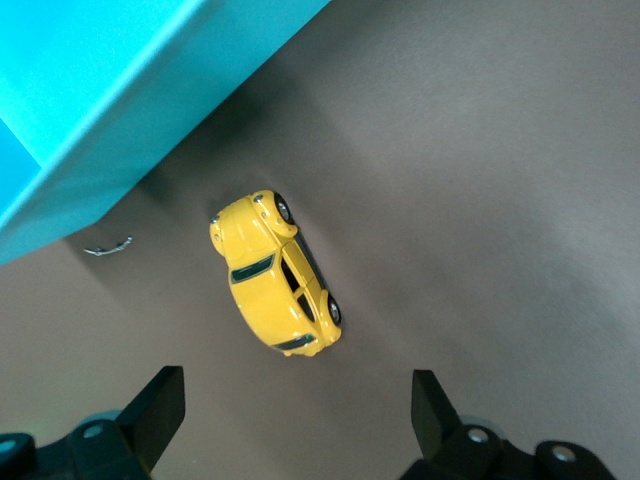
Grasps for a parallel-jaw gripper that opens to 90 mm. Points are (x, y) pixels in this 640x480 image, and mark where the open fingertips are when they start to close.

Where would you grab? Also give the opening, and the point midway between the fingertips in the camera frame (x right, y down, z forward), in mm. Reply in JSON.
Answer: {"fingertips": [[216, 286], [339, 243]], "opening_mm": 87, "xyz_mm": [-30, 13, 236]}

